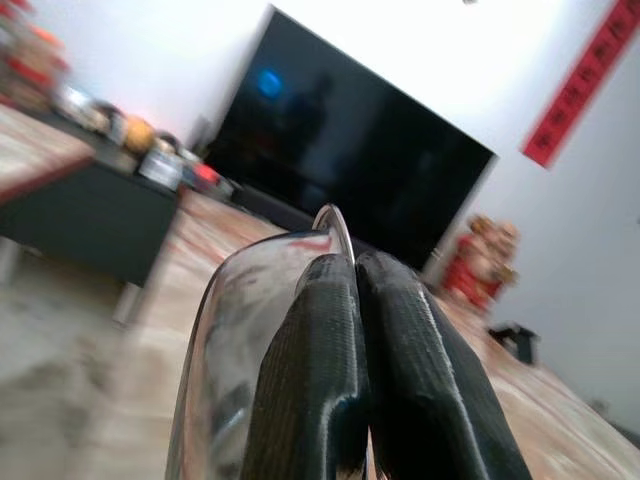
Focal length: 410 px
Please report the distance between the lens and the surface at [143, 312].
about 38.0 centimeters
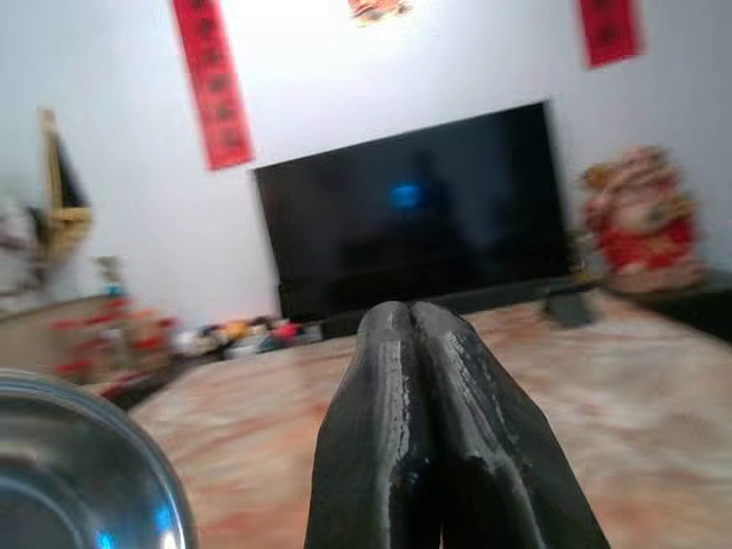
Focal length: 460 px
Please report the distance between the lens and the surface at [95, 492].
about 23.1 centimeters
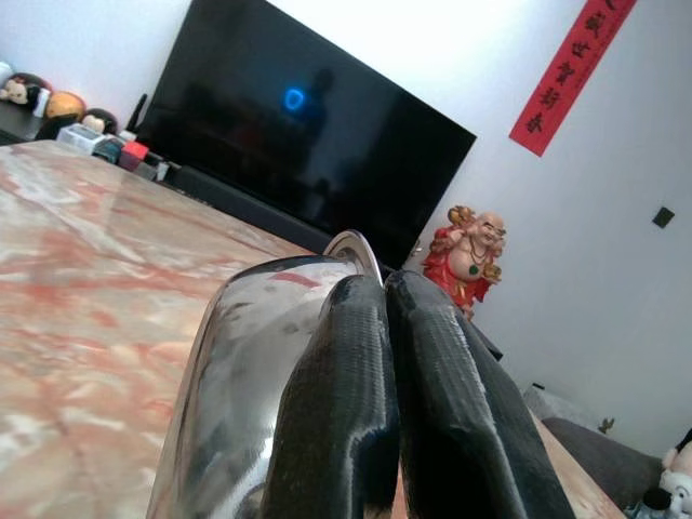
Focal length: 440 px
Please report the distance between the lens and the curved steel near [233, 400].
about 10.3 centimeters
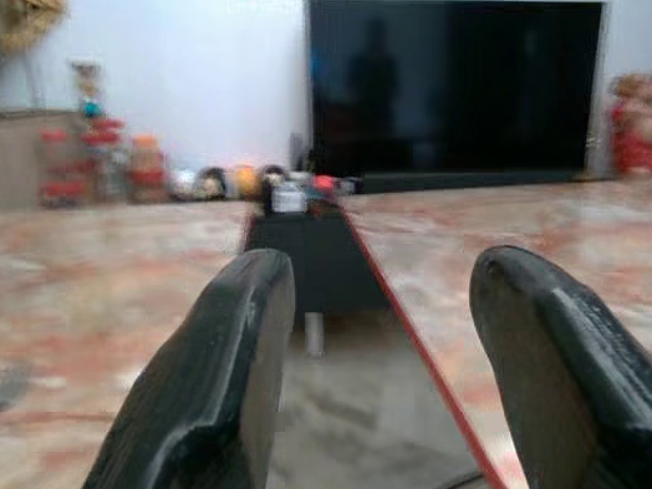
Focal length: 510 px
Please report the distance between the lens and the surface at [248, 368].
about 6.5 centimeters
